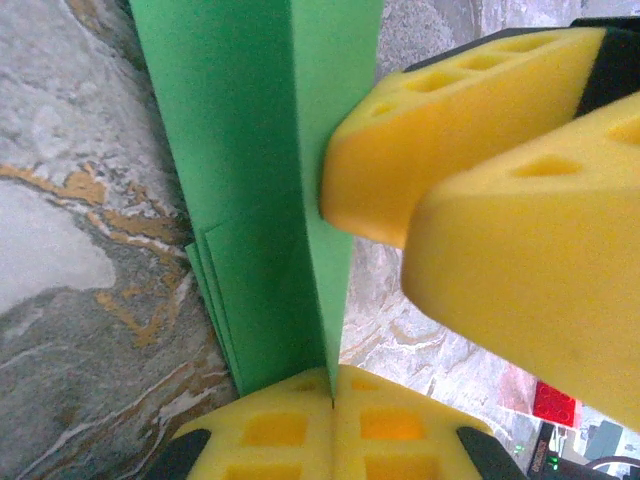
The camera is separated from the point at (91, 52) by 2.2 in.
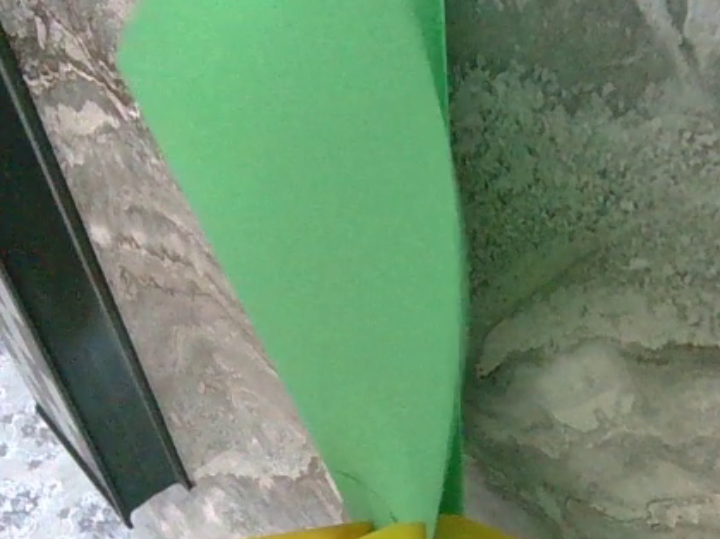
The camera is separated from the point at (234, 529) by 15.6 in.
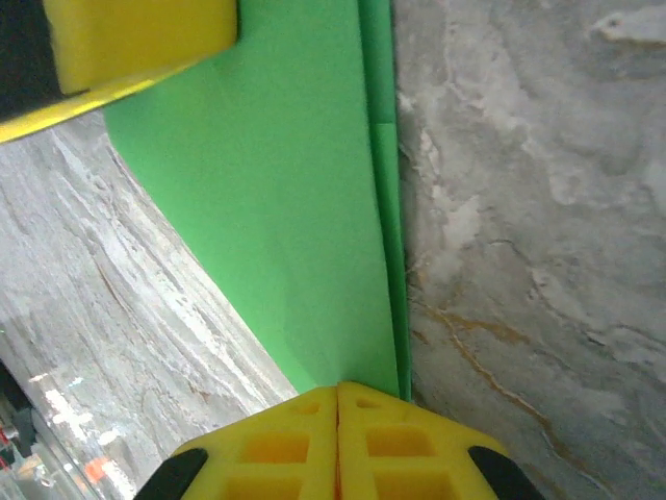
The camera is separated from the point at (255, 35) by 3.3 in.
